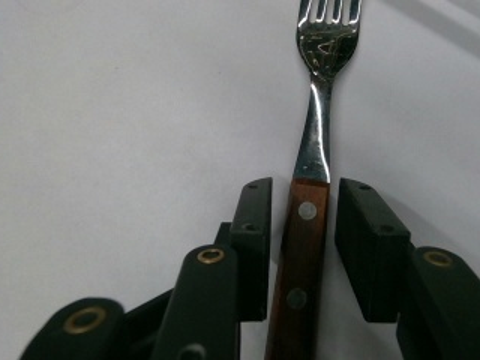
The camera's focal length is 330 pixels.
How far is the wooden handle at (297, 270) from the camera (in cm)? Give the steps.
Real span ≈ 1.1 cm
Endpoints: (278, 269), (320, 272)
Span in pixels = sqrt((320 - 278)^2 + (272 - 269)^2) = 42 px
Distance = focal length * real span / span in pixels = 330 * 1.1 / 42 = 8.6 cm
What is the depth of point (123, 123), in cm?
12.7
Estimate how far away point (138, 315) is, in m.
0.06
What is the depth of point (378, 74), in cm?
12.2
